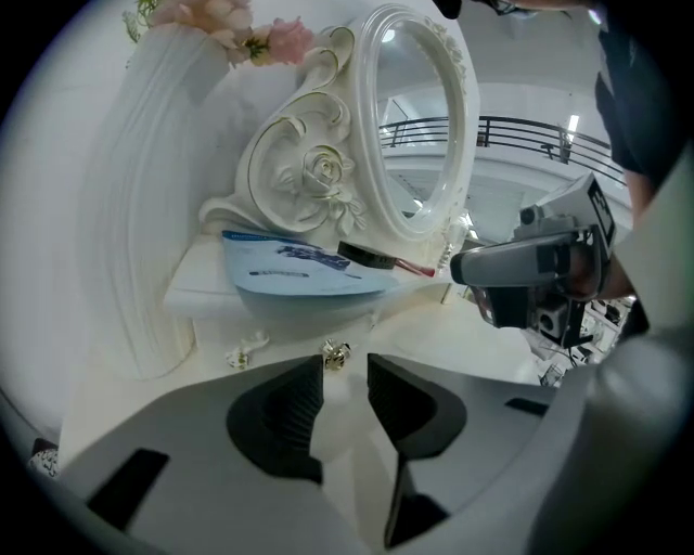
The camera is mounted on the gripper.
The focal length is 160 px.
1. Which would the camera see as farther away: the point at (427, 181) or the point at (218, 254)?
point at (427, 181)
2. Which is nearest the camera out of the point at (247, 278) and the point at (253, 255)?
point at (247, 278)
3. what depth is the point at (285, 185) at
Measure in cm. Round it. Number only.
17
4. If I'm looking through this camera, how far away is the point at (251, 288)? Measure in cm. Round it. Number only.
6
